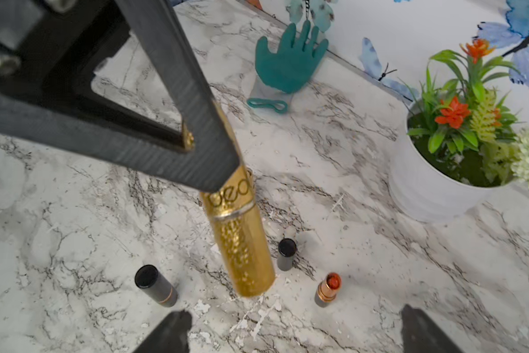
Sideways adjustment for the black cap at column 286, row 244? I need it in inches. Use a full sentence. Taken left-right from the claw, the black cap at column 286, row 244 is located 0.1 inches to the left.
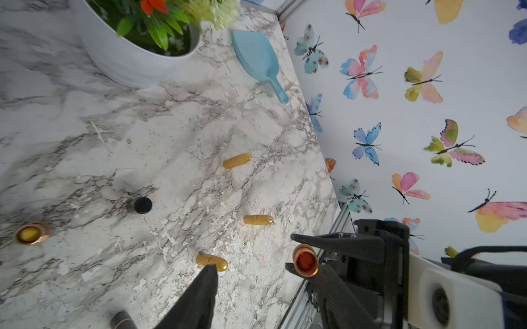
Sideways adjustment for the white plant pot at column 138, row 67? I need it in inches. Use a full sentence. Taken left-right from the claw, the white plant pot is located 5.9 inches to the left.
